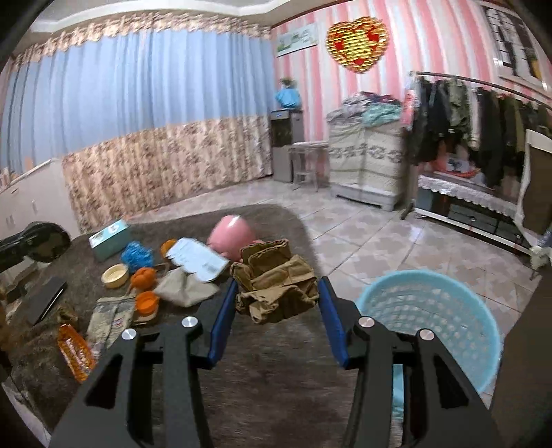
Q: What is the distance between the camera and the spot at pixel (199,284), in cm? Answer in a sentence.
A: From the viewpoint of this photo, the spot at pixel (199,284) is 30 cm away.
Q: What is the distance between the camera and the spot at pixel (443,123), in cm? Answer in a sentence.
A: From the viewpoint of this photo, the spot at pixel (443,123) is 111 cm away.
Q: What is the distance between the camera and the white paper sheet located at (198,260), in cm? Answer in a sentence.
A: From the viewpoint of this photo, the white paper sheet located at (198,260) is 33 cm away.
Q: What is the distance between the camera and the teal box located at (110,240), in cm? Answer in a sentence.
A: From the viewpoint of this photo, the teal box located at (110,240) is 40 cm away.
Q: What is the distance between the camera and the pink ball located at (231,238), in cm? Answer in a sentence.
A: From the viewpoint of this photo, the pink ball located at (231,238) is 35 cm away.
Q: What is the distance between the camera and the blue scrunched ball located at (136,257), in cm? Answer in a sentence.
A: From the viewpoint of this photo, the blue scrunched ball located at (136,257) is 34 cm away.
